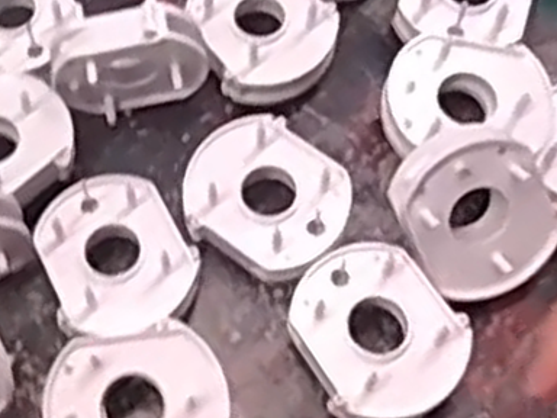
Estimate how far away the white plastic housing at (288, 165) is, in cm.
45.9
